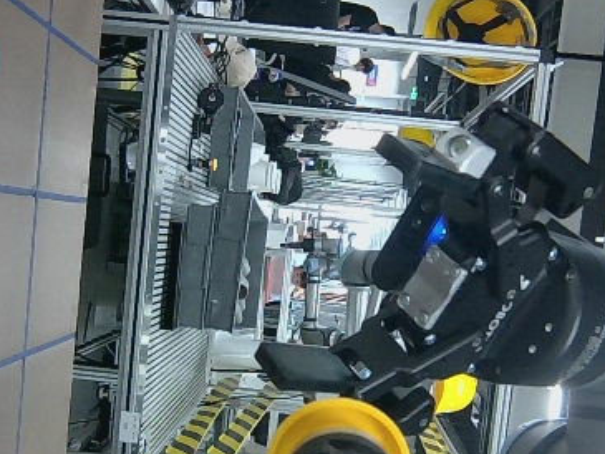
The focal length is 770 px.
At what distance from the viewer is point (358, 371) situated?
309 millimetres

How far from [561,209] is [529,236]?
2.0 centimetres

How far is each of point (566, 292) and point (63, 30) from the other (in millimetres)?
1034

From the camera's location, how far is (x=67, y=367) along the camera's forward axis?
133.5 cm

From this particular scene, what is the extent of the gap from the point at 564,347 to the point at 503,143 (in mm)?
98

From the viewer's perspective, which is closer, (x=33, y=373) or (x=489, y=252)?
(x=489, y=252)

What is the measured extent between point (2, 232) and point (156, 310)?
995mm

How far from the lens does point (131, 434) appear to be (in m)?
1.917

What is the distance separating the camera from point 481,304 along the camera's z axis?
0.307 m

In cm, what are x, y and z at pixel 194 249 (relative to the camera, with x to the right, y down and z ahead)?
(-30.2, 6.3, 215.2)

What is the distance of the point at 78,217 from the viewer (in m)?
1.331

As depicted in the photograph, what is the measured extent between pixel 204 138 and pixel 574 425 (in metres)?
2.057

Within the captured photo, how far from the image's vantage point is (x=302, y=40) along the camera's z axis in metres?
1.858

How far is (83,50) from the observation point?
1.279m

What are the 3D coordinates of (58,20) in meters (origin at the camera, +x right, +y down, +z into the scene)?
(-0.361, -0.304, 1.159)

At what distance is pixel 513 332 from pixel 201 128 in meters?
2.080

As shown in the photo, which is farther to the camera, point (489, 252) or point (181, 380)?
point (181, 380)

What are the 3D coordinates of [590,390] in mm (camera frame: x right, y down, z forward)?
(157, 89, 417)

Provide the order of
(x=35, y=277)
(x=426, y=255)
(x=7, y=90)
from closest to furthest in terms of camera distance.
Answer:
(x=426, y=255)
(x=7, y=90)
(x=35, y=277)

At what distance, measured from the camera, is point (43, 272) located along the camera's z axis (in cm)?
117.8

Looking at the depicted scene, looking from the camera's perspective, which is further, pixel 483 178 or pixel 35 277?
pixel 35 277

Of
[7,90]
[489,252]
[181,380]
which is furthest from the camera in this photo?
[181,380]

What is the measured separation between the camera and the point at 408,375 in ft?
1.006
